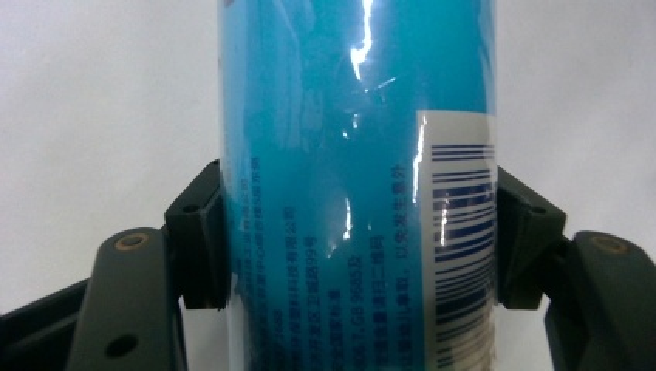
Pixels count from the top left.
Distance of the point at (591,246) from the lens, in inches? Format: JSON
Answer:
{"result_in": 2.7}
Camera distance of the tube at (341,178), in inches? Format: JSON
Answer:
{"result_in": 2.5}
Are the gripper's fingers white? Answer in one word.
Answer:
Black
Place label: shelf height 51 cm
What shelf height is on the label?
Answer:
51 cm
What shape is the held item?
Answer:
Roughly cylindrical
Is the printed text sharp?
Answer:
No, it's rather blurry
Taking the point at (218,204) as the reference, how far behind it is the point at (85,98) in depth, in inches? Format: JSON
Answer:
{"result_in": 0.8}
